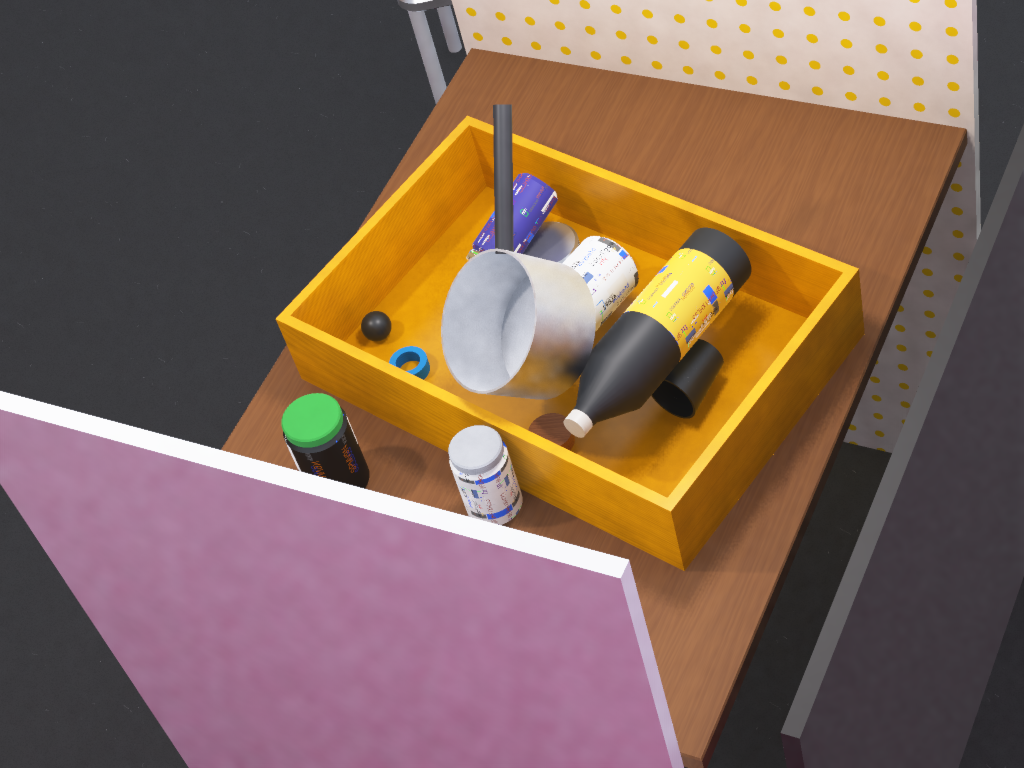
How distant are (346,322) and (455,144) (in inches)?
11.00

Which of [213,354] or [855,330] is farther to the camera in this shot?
[213,354]

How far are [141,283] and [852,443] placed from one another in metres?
1.432

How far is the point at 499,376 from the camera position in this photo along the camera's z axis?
2.405m

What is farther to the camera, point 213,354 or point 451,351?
point 213,354

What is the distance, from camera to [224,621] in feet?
7.220

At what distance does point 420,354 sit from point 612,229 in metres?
0.307

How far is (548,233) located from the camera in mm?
2610

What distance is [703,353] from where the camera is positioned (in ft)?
7.878

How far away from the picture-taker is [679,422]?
7.933ft

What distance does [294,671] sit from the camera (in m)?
2.229

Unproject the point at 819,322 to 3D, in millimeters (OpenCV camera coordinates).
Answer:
(359, -72, 2327)

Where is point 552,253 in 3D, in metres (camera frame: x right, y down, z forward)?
(0.053, -0.169, 2.586)

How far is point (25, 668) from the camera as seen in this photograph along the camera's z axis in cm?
334.5

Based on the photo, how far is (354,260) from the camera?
2.557m

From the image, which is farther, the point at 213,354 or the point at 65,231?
the point at 65,231

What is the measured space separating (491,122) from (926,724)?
1.017m
